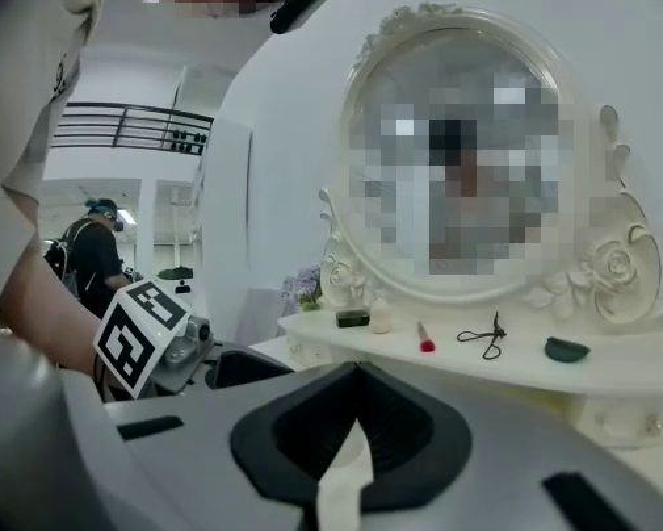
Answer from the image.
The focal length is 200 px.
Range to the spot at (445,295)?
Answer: ~28.6 cm.
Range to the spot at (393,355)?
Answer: ~24.4 cm.
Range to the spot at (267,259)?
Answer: ~91.2 cm.
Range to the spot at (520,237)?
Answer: ~22.0 cm.
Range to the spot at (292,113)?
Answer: ~74.2 cm.
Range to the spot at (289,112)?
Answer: ~76.0 cm.
